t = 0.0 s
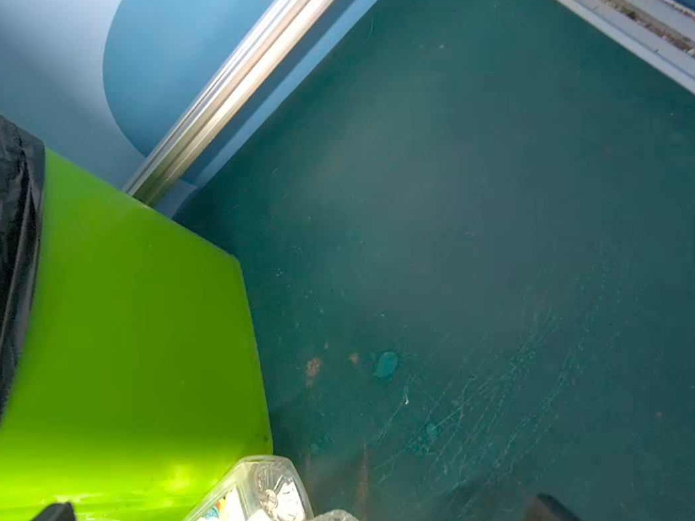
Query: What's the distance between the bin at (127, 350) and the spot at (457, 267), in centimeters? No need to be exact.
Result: 23
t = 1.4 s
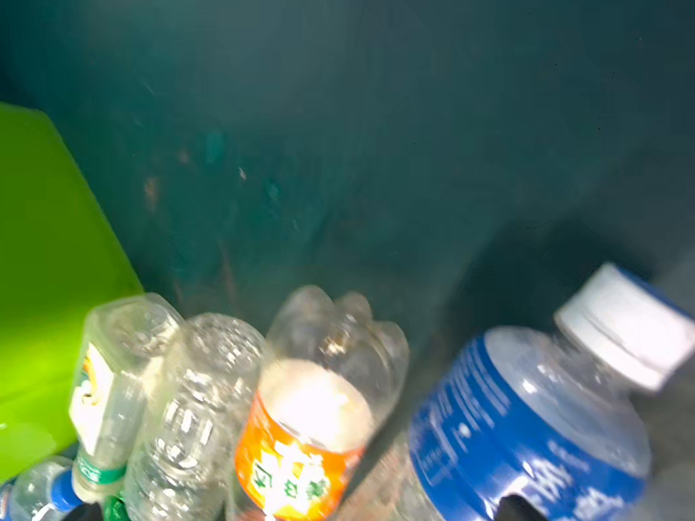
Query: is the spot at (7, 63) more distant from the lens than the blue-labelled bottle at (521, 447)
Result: Yes.
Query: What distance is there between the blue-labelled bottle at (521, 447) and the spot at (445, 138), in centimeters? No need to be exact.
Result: 12
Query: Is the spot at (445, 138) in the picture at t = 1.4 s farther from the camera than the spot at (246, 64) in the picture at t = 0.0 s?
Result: No.
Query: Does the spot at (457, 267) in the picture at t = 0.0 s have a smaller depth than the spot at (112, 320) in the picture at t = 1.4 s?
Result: No.
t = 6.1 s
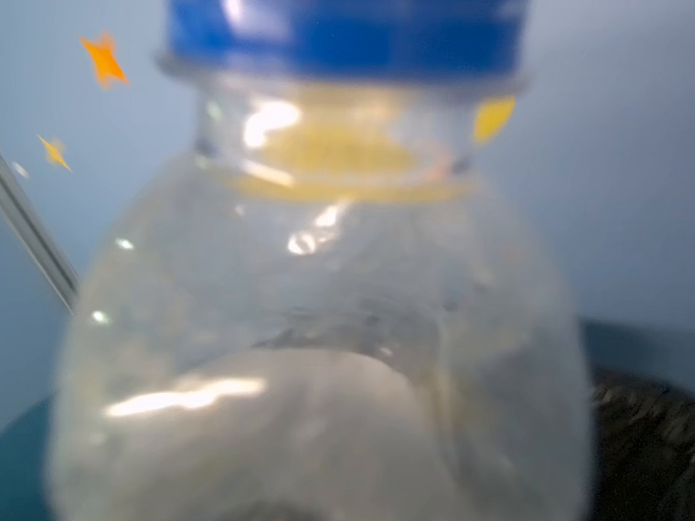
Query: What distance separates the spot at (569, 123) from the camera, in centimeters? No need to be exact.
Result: 32
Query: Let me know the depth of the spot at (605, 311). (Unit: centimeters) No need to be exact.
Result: 39
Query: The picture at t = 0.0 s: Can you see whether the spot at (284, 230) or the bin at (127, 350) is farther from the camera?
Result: spot at (284, 230)
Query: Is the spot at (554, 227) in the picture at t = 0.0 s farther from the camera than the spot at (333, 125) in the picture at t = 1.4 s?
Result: Yes.
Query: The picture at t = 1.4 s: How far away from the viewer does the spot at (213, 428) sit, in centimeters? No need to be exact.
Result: 22
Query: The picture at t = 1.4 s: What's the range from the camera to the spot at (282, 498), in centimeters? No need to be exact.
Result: 19
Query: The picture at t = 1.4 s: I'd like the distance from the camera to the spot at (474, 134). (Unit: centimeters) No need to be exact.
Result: 20
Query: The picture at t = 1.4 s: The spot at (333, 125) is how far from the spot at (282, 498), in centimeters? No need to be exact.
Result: 16
